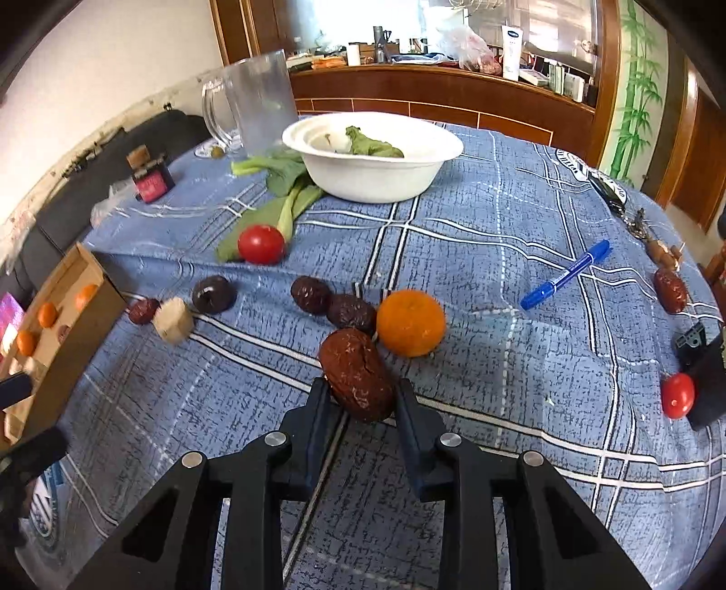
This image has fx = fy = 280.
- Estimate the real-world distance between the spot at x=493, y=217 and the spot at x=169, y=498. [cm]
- It comes to 25.5 centimeters.
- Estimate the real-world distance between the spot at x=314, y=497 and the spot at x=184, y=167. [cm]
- It comes to 51.1 centimeters.
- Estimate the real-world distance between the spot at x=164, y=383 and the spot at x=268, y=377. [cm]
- It comes to 7.3 centimeters.
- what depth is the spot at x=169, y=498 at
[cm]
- The spot at x=169, y=498 sits about 4.8 centimeters away.
